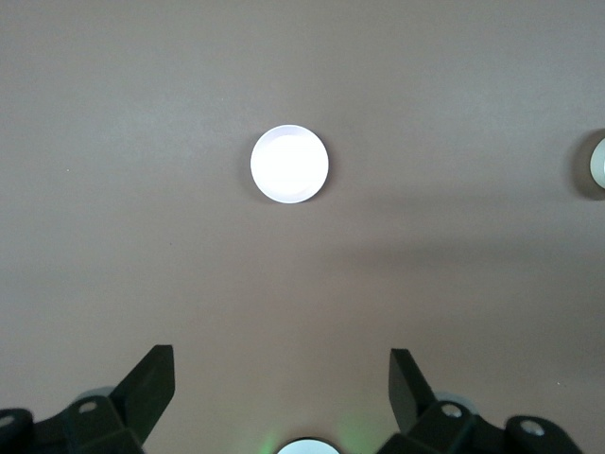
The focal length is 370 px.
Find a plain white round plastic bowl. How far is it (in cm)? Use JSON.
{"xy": [288, 161], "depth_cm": 59.6}
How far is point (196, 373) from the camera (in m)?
0.67
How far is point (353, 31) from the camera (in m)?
0.57
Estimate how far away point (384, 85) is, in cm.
58.0
